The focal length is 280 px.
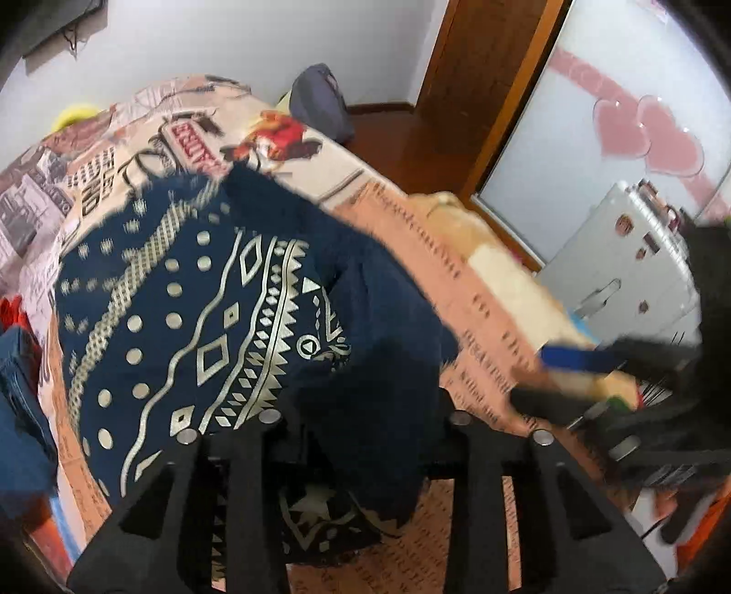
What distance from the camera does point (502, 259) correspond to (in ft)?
0.965

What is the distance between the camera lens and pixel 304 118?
1.129 m

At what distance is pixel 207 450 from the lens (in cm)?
6.1

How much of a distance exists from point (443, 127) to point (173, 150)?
1835 mm

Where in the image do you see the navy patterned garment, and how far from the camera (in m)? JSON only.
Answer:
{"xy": [192, 329], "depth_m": 0.128}

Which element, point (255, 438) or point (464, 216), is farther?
point (464, 216)

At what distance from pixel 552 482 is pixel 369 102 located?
2057 millimetres

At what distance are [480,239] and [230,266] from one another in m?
0.266

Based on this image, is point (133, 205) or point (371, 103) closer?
point (133, 205)

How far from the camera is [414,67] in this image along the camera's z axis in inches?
58.81

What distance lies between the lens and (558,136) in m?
0.697

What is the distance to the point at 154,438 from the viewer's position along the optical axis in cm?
9.1

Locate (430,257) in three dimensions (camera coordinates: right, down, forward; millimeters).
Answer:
(65, -39, 282)

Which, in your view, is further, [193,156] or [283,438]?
[193,156]

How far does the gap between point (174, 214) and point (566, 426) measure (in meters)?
0.262

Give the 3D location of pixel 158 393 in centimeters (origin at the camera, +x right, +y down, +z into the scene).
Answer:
(-10.5, 4.9, 10.6)

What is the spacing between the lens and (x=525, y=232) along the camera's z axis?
1.022 meters

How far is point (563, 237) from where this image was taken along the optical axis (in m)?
0.884
